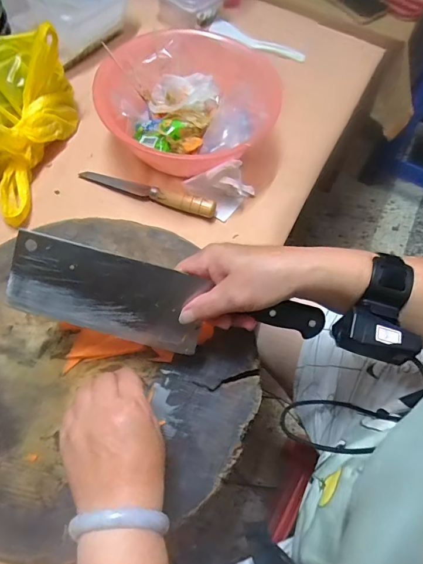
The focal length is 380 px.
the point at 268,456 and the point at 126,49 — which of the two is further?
the point at 268,456

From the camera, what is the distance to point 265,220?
55.5cm

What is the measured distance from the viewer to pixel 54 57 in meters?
0.533

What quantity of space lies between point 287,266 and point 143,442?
0.186 m

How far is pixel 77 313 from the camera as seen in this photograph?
1.163 ft

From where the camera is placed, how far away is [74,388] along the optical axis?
393 mm

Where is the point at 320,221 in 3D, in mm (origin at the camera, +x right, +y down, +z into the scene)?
(423, -236, 1475)

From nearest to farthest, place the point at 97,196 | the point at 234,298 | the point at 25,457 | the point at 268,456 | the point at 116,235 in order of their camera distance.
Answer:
the point at 234,298
the point at 25,457
the point at 116,235
the point at 97,196
the point at 268,456

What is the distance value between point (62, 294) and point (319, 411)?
14.11 inches

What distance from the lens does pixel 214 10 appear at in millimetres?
746

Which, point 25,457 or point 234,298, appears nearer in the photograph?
point 234,298

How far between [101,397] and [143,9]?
27.69 inches

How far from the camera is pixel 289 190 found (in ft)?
1.923

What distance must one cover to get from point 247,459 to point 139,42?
1004 mm

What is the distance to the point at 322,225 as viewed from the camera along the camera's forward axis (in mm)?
1469

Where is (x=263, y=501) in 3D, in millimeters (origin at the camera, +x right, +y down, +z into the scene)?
(139, 588, 1014)

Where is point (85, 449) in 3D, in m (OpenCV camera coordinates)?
(-0.099, 0.131, 0.296)

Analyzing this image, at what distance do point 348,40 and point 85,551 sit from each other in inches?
35.18

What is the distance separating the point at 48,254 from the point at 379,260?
11.57 inches

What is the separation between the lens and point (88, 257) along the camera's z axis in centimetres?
34.0

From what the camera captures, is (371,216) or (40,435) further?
(371,216)

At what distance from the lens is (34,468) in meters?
0.359

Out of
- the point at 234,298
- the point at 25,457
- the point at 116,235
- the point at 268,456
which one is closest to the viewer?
the point at 234,298
